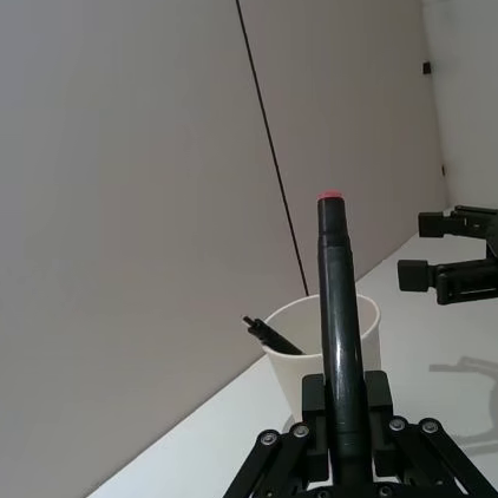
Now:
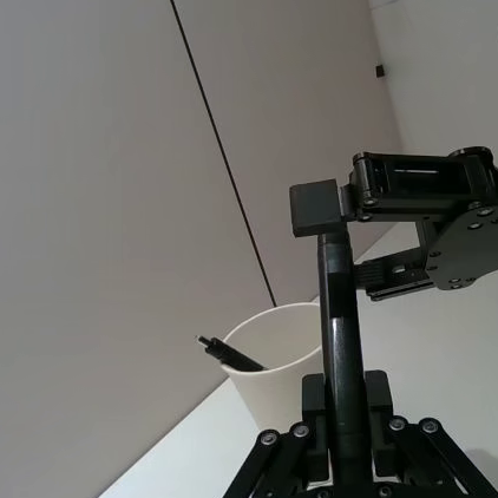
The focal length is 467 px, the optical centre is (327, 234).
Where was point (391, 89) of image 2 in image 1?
[436, 85]
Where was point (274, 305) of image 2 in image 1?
[307, 293]
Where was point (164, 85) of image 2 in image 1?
[220, 71]
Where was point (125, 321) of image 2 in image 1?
[169, 296]
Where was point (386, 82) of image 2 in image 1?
[432, 79]
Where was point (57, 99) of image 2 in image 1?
[122, 79]
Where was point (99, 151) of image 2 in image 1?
[157, 131]
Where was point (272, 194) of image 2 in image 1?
[313, 184]
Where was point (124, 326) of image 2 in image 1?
[168, 300]
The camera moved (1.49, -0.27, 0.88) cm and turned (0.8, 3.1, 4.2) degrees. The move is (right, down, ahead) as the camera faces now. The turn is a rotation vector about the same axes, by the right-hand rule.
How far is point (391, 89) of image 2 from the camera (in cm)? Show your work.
In image 1: (436, 85)
Lens distortion: small
With the camera's turn undone = (436, 85) rotated by (-0.8, -3.1, -4.2) degrees = (399, 87)
Parallax in x = 399 - 391 = 8 px, too small to triangulate
Depth by eye ≈ 76.7 cm
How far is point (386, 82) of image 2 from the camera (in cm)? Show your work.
In image 1: (432, 79)
Lens distortion: small
With the camera's turn undone = (432, 79) rotated by (-0.8, -3.1, -4.2) degrees = (394, 81)
Parallax in x = 394 - 386 = 8 px, too small to triangulate
Depth by eye ≈ 76.9 cm
